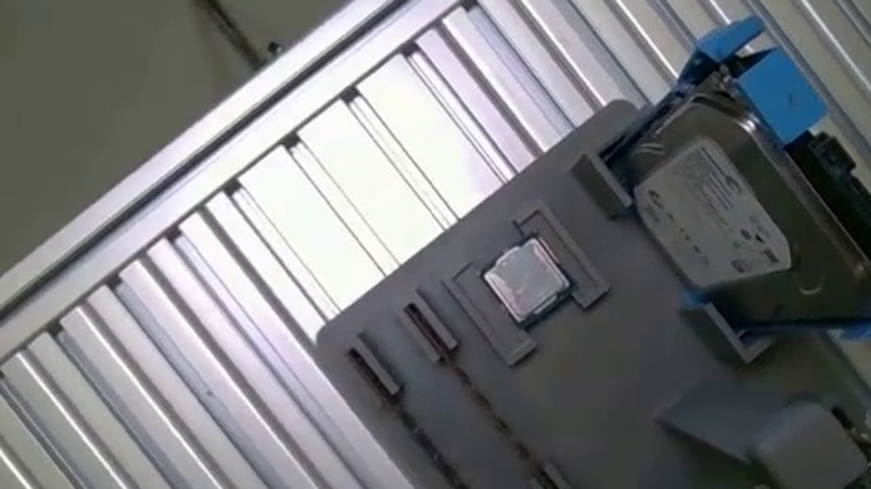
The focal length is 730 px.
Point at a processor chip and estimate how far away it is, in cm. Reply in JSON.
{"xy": [527, 282], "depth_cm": 36.0}
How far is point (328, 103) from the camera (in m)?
0.378
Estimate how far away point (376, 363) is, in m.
0.349
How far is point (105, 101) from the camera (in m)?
0.805
